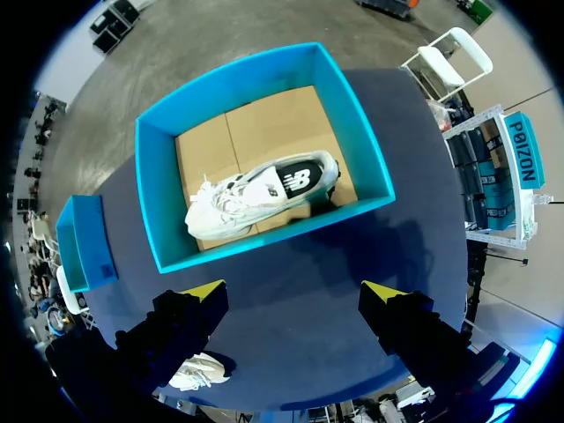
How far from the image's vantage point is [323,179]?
9.86 inches

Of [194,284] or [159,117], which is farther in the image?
[194,284]

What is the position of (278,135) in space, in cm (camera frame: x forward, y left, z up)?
(35.7, 3.4, 16.8)

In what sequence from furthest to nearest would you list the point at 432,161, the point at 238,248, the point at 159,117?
the point at 432,161 → the point at 159,117 → the point at 238,248

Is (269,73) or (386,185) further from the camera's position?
(269,73)

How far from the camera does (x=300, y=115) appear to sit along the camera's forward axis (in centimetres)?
35.4

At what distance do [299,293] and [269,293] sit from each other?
0.064m

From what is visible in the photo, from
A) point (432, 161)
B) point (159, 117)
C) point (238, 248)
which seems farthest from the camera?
point (432, 161)

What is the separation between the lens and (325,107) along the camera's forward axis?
33.9 cm

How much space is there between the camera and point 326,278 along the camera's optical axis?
36.7cm

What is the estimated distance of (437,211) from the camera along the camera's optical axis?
356mm

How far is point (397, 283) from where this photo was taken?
0.364 meters

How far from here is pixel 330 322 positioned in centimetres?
37.0

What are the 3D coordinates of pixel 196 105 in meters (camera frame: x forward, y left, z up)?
(0.288, 0.197, 0.225)

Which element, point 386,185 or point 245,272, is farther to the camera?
point 245,272

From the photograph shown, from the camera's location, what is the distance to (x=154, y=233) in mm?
240

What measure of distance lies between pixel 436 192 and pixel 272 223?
1.307 feet

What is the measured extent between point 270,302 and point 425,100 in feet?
2.193

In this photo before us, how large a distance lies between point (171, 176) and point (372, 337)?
610 millimetres

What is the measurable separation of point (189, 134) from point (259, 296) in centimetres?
40.7

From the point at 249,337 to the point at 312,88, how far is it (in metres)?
0.607

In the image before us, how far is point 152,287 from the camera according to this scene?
0.380 m

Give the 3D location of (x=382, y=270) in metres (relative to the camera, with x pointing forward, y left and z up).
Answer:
(0.364, -0.192, -0.117)
